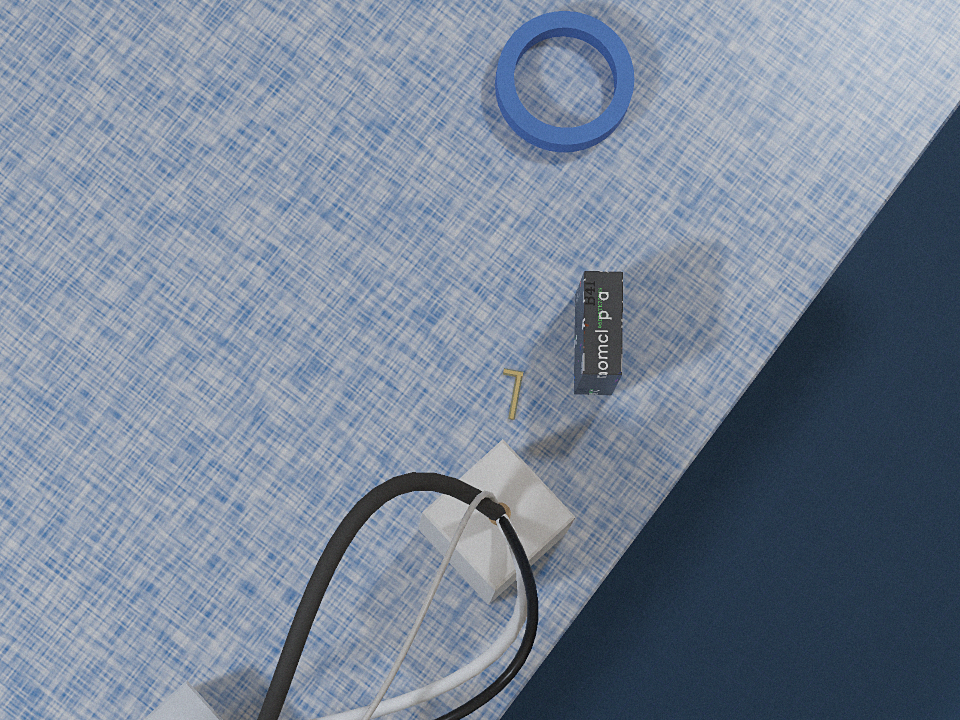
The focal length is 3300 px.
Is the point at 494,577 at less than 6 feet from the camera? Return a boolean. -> false
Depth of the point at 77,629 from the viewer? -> 7.7 feet
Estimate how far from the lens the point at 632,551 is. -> 9.9 feet
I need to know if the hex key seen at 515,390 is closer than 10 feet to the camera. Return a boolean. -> true
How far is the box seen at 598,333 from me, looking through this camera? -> 7.6 feet
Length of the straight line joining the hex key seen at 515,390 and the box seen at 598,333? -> 0.3 feet
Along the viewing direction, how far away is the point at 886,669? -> 9.9 feet
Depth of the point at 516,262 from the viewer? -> 7.9 feet
